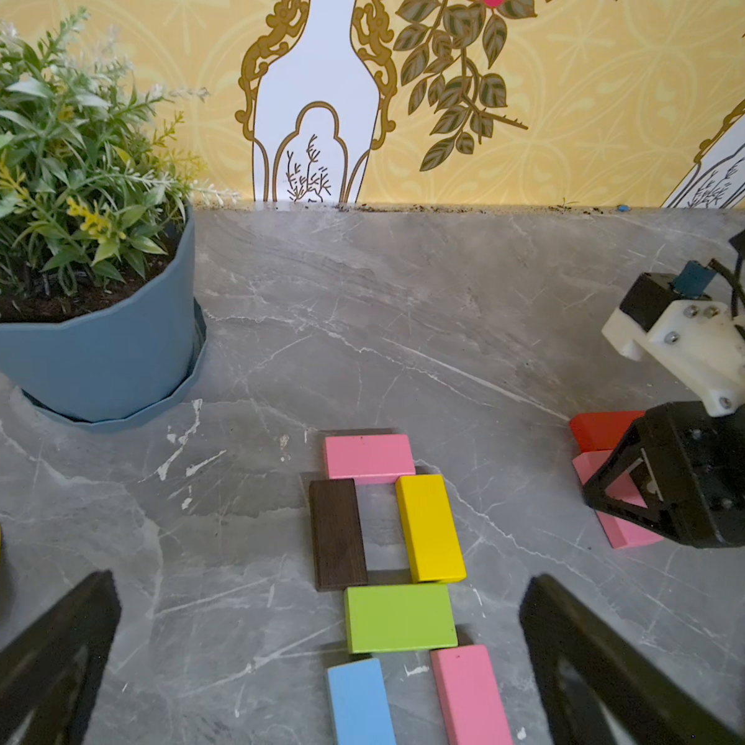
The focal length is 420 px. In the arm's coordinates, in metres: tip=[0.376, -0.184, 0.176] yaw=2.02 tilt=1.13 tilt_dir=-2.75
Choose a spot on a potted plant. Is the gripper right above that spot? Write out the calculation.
Potted plant: at (4, 166)
Where the gripper would land: (275, 656)
Offset right in the picture ≈ -0.120 m
Offset up in the picture ≈ 0.133 m
Picture right, in the arm's axes = (cos(yaw), sin(yaw)) = (cos(2.02), sin(2.02)) = (-0.434, 0.901)
Picture up, in the arm's axes = (-sin(yaw), cos(yaw)) = (-0.901, -0.434)
Move = offset right * picture right + offset up * picture up = -0.120 * (-0.434, 0.901) + 0.133 * (-0.901, -0.434) = (-0.068, -0.166) m
Goal = tip + move = (0.376, -0.184) + (-0.068, -0.166) = (0.308, -0.350) m
Distance to move = sqrt((-0.068)^2 + (-0.166)^2) = 0.179 m
Lined up (within 0.02 m)? 0.179 >= 0.02, so no
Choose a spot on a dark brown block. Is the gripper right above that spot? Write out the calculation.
Dark brown block: at (339, 557)
Where the gripper would land: (275, 656)
Offset right in the picture ≈ 0.034 m
Offset up in the picture ≈ 0.046 m
Picture right, in the arm's axes = (cos(yaw), sin(yaw)) = (cos(2.02), sin(2.02)) = (-0.434, 0.901)
Picture up, in the arm's axes = (-sin(yaw), cos(yaw)) = (-0.901, -0.434)
Move = offset right * picture right + offset up * picture up = 0.034 * (-0.434, 0.901) + 0.046 * (-0.901, -0.434) = (-0.056, 0.011) m
Goal = tip + move = (0.376, -0.184) + (-0.056, 0.011) = (0.320, -0.173) m
Distance to move = sqrt((-0.056)^2 + 0.011^2) = 0.057 m
Lined up (within 0.02 m)? 0.057 >= 0.02, so no
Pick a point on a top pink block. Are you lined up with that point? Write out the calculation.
Top pink block: at (372, 459)
Where the gripper would land: (275, 656)
Offset right in the picture ≈ 0.059 m
Offset up in the picture ≈ 0.105 m
Picture right, in the arm's axes = (cos(yaw), sin(yaw)) = (cos(2.02), sin(2.02)) = (-0.434, 0.901)
Picture up, in the arm's axes = (-sin(yaw), cos(yaw)) = (-0.901, -0.434)
Move = offset right * picture right + offset up * picture up = 0.059 * (-0.434, 0.901) + 0.105 * (-0.901, -0.434) = (-0.120, 0.008) m
Goal = tip + move = (0.376, -0.184) + (-0.120, 0.008) = (0.256, -0.176) m
Distance to move = sqrt((-0.120)^2 + 0.008^2) = 0.120 m
Lined up (within 0.02 m)? 0.120 >= 0.02, so no
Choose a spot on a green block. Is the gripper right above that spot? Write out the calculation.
Green block: at (397, 616)
Where the gripper would land: (275, 656)
Offset right in the picture ≈ 0.066 m
Offset up in the picture ≈ 0.017 m
Picture right, in the arm's axes = (cos(yaw), sin(yaw)) = (cos(2.02), sin(2.02)) = (-0.434, 0.901)
Picture up, in the arm's axes = (-sin(yaw), cos(yaw)) = (-0.901, -0.434)
Move = offset right * picture right + offset up * picture up = 0.066 * (-0.434, 0.901) + 0.017 * (-0.901, -0.434) = (-0.044, 0.052) m
Goal = tip + move = (0.376, -0.184) + (-0.044, 0.052) = (0.332, -0.132) m
Distance to move = sqrt((-0.044)^2 + 0.052^2) = 0.068 m
Lined up (within 0.02 m)? 0.068 >= 0.02, so no
